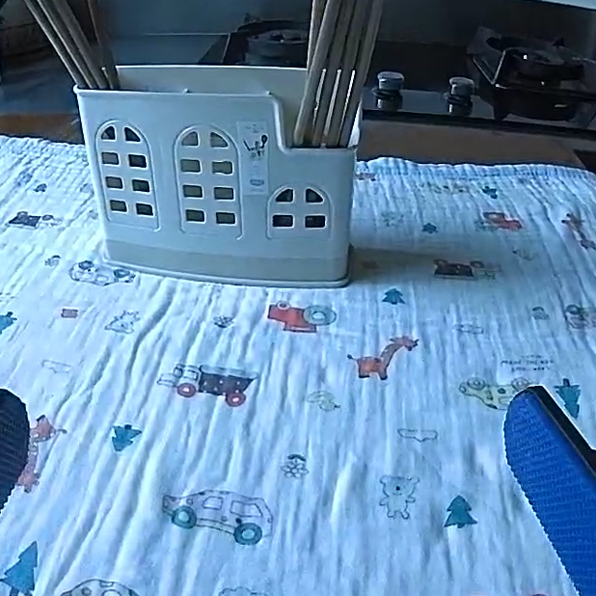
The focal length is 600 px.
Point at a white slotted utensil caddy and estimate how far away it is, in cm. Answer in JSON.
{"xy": [203, 192], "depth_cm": 40.4}
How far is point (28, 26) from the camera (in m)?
1.08
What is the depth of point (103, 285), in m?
0.43
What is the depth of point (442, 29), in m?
1.13
